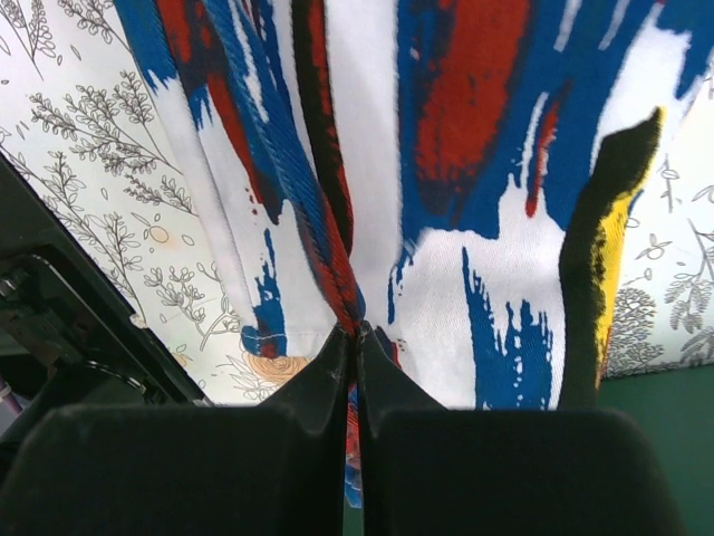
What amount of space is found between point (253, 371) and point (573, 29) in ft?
0.732

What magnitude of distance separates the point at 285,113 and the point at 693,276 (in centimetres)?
17.6

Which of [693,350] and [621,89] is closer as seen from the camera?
[621,89]

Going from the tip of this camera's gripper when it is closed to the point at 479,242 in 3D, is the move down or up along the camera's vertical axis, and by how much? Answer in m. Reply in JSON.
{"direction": "up", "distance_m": 0.031}

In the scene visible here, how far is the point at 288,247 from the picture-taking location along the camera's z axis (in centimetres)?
19.3

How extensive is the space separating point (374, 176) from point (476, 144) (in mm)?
39

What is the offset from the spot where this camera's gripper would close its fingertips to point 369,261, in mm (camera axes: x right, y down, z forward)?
(7, -24, 39)

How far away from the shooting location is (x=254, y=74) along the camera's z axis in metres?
0.146

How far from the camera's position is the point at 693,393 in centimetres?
19.7

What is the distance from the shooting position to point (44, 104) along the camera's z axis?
168 millimetres

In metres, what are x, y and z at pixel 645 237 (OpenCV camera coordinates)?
(0.113, -0.014, 0.171)

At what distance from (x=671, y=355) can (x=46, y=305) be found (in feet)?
1.072

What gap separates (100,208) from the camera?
19.7 centimetres

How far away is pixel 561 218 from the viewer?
16.3 cm

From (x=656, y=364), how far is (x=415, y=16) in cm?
19.6

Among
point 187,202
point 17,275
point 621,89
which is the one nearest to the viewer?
point 621,89

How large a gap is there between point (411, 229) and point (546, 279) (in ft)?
0.195

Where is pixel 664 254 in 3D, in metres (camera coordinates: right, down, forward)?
(0.124, -0.008, 0.175)

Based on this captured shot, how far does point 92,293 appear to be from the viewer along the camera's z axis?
9.17 inches

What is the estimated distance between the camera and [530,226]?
0.548 ft

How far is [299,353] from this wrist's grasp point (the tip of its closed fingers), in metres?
0.091

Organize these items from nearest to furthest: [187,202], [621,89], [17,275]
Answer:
[621,89]
[187,202]
[17,275]

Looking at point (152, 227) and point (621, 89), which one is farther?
point (152, 227)

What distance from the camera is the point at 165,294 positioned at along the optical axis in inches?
8.93

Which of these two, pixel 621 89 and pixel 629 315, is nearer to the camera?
pixel 621 89

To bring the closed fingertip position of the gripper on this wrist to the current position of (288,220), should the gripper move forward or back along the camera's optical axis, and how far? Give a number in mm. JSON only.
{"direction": "forward", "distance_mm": 35}

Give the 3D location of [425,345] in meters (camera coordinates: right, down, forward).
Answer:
(0.032, 0.034, 0.206)
